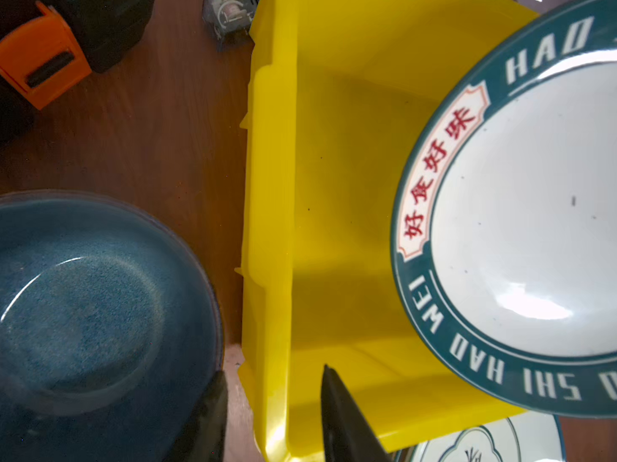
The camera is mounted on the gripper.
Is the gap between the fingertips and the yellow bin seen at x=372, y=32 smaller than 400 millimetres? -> yes
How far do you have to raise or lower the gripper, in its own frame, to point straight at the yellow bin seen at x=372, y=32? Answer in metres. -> It's 0.109 metres up.
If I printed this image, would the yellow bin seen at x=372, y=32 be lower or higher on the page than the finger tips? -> In the image, the yellow bin seen at x=372, y=32 appears higher than the finger tips.
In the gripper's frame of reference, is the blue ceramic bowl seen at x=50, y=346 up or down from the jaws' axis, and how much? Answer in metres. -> It's 0.047 metres down.
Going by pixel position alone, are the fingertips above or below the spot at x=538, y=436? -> In the image, the fingertips are above the spot at x=538, y=436.
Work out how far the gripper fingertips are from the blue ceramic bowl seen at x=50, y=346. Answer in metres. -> Approximately 0.149 metres.
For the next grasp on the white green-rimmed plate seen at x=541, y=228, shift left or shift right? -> I'm going with right.
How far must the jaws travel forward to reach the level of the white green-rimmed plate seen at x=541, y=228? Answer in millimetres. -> I'd say 77 millimetres.
